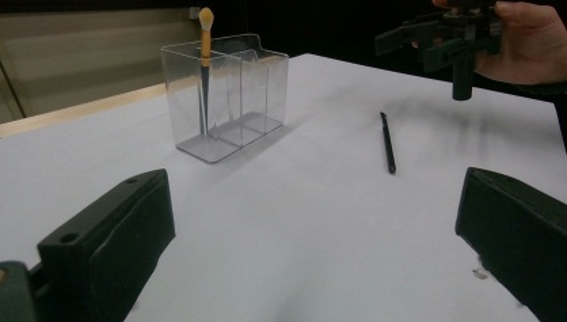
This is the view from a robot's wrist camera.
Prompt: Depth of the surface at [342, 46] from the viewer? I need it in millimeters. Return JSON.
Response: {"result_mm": 1350}

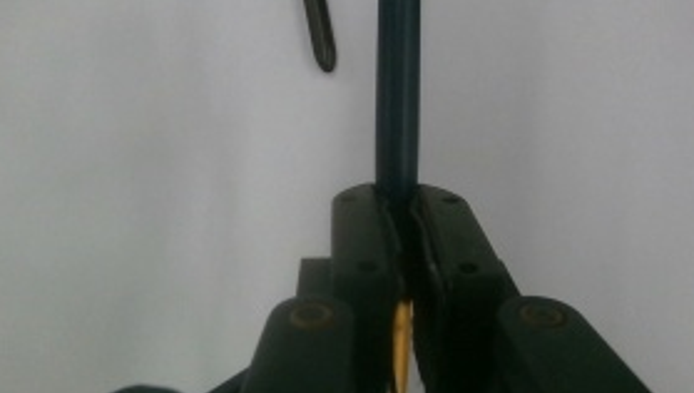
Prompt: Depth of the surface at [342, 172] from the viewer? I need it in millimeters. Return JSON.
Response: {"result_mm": 178}

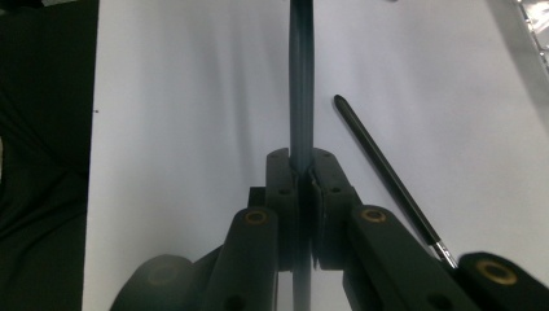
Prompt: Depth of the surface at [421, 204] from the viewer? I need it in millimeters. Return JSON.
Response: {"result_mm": 165}

